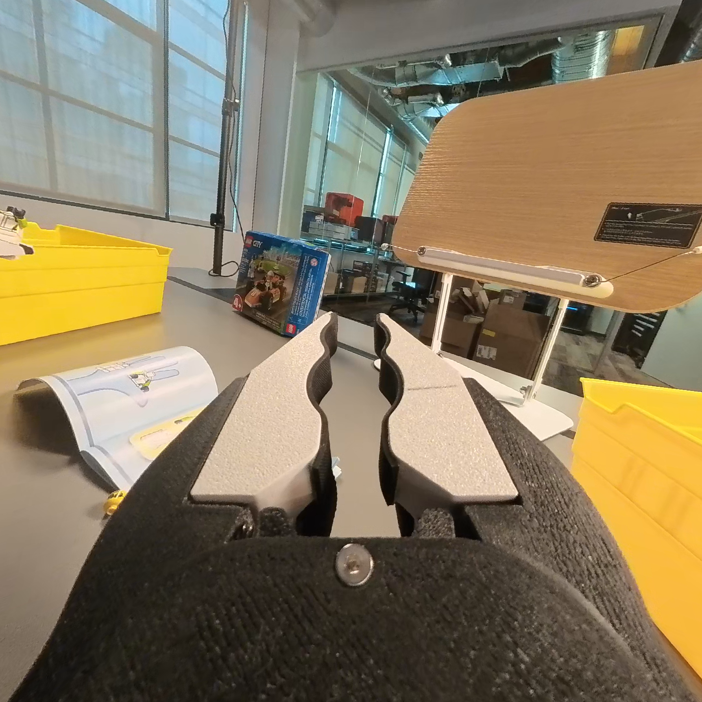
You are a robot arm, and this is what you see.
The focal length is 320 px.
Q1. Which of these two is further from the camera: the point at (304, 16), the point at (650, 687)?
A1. the point at (304, 16)

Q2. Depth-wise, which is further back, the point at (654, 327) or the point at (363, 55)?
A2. the point at (654, 327)

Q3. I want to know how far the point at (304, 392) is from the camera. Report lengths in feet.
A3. approx. 0.3 feet

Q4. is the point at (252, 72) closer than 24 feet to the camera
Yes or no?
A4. yes

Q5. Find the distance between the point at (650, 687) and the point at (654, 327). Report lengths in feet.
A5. approx. 17.4 feet

